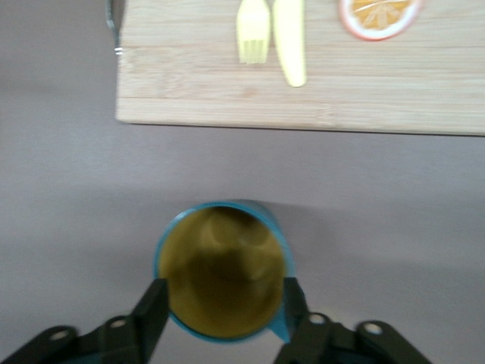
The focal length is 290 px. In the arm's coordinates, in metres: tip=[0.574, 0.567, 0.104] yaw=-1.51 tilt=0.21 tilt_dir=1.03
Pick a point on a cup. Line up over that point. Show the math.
Cup: pixel (224, 259)
Where the gripper would land: (247, 254)
Offset right in the image ≈ -0.019 m
Offset up in the image ≈ -0.005 m
Image right, in the arm's axes = (cos(yaw), sin(yaw)) = (cos(-1.51), sin(-1.51)) = (0.061, -0.998)
Image up, in the arm's axes = (-sin(yaw), cos(yaw)) = (0.998, 0.061)
Move = offset right · image right + offset up · image up = -0.019 · (0.061, -0.998) + (-0.005) · (0.998, 0.061) = (-0.006, 0.019) m
Target = tip + move = (0.574, 0.567) + (-0.006, 0.019) = (0.568, 0.586) m
Length of the move = √((-0.006)² + 0.019²) = 0.01992 m
Lined up before the move (within 0.02 m)? 0.01992 < 0.02, so yes
